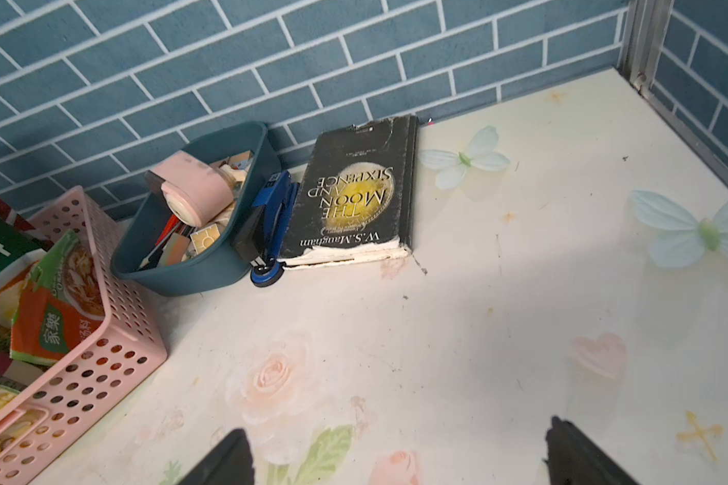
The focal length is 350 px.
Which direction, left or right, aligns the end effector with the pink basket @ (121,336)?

Looks like left.

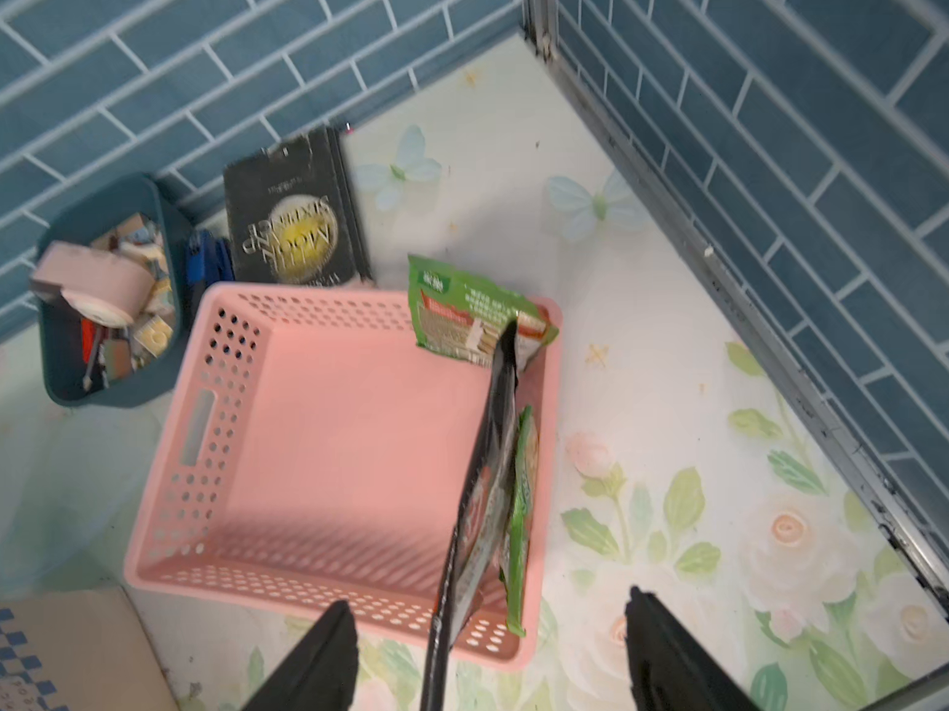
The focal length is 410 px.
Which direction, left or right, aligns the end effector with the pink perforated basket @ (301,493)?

Looks like left.

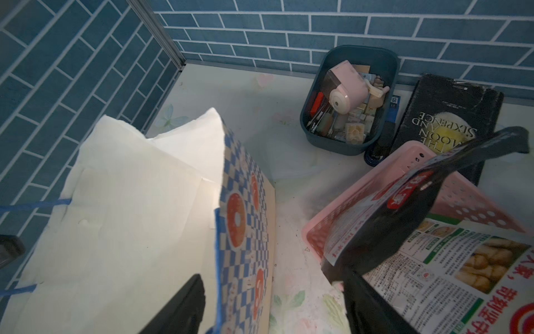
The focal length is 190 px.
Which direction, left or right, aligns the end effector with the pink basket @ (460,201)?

Looks like right.

